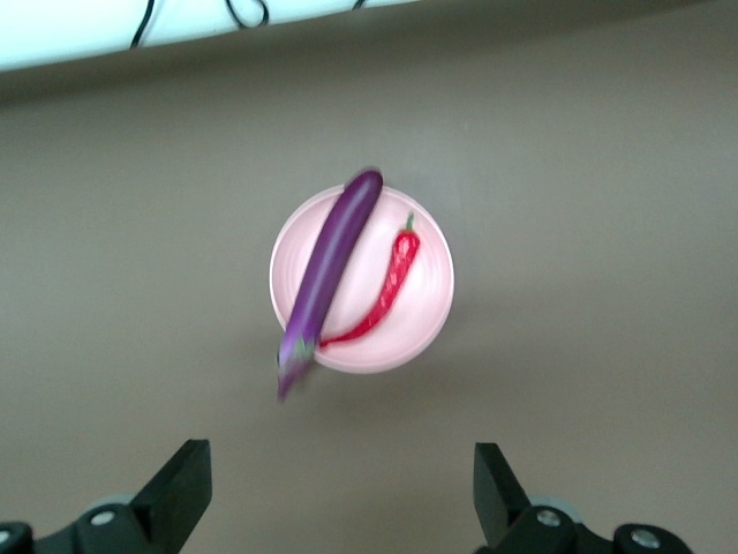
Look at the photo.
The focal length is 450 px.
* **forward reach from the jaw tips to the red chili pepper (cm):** 32.0
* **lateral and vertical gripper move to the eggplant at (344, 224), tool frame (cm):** 1.9 to the left; 9.5 up
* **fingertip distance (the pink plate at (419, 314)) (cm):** 33.5
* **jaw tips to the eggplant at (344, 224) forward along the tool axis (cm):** 29.5
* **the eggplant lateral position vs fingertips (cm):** 1.9 to the left
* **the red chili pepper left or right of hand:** right
